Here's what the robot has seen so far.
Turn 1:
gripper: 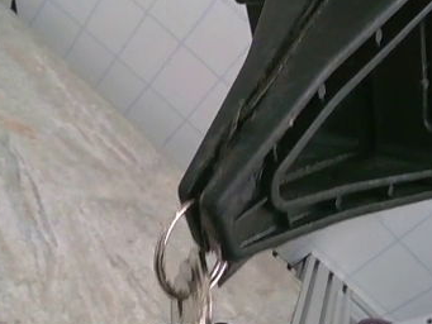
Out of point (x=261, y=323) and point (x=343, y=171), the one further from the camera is point (x=261, y=323).
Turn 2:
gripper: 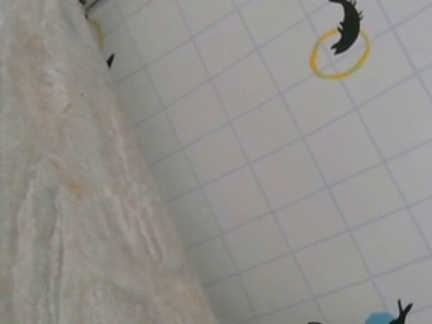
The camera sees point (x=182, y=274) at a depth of 65.4 cm.
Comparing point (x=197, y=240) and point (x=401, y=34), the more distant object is point (x=197, y=240).
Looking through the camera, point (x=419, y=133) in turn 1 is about 12.0 cm away.
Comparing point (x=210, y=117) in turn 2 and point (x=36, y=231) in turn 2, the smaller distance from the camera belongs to point (x=36, y=231) in turn 2.
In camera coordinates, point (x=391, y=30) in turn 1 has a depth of 9.7 cm.
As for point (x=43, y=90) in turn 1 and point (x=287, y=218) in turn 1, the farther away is point (x=43, y=90) in turn 1.
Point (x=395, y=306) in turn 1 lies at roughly 77.8 cm from the camera.
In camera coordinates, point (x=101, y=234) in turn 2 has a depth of 54.9 cm.
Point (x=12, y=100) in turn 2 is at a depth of 52.1 cm.
